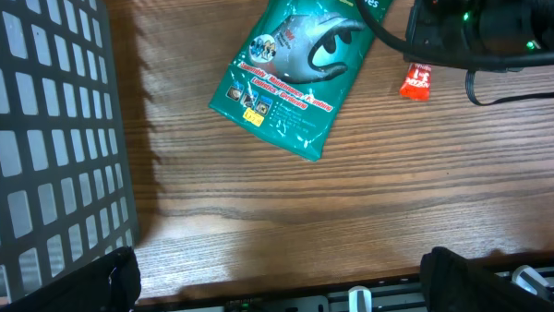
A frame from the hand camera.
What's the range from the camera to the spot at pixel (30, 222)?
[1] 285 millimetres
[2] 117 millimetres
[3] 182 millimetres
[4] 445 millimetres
[3]
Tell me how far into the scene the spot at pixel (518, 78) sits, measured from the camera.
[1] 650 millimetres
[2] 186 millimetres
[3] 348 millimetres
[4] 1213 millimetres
[3]
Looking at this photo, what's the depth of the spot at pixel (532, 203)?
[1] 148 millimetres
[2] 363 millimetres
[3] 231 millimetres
[2]
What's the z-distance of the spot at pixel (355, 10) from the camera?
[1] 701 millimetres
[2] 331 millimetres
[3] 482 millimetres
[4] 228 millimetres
[2]
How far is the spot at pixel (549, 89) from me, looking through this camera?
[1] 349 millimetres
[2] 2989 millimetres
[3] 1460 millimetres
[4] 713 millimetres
[1]
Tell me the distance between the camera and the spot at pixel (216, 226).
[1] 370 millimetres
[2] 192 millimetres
[1]
